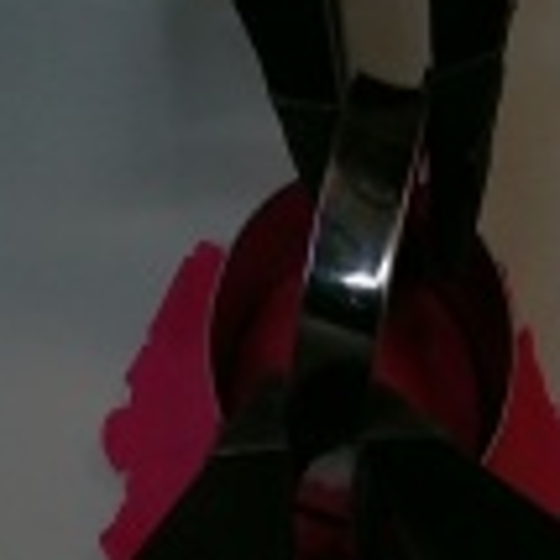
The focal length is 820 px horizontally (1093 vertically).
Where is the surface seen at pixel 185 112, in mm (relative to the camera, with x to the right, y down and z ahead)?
(-21, -28, 189)

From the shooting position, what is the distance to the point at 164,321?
0.17 m

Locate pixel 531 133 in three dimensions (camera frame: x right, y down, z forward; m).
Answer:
(0.056, -0.024, 0.182)

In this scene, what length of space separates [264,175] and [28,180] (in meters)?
0.05

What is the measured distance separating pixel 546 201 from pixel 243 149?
0.07 m

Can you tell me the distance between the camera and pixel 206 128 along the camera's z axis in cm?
18.9

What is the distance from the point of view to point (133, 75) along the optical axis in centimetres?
19.1

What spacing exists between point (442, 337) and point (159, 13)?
90 mm

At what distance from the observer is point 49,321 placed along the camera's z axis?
17.6 cm

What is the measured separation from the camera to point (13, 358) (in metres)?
0.17

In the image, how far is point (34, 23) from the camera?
194 millimetres

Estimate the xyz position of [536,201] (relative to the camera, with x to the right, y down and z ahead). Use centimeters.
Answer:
(5.6, -1.3, 17.8)

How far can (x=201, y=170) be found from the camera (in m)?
0.19

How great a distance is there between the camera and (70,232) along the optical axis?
7.12 inches

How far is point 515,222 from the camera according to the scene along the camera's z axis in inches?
6.97

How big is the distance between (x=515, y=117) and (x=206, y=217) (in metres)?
0.07

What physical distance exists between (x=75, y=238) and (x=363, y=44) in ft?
0.24

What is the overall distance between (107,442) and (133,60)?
0.07 metres
